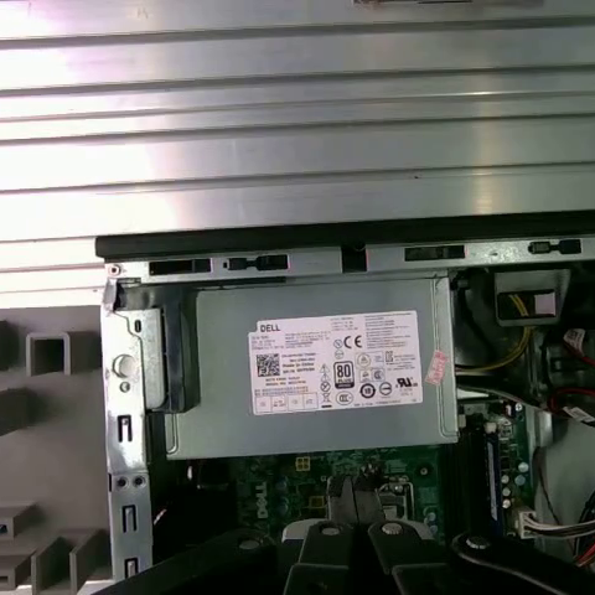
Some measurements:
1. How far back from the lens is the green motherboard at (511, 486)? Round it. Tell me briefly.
Looks like 36 cm.
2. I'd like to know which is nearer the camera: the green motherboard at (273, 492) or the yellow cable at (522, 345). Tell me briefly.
Going with the yellow cable.
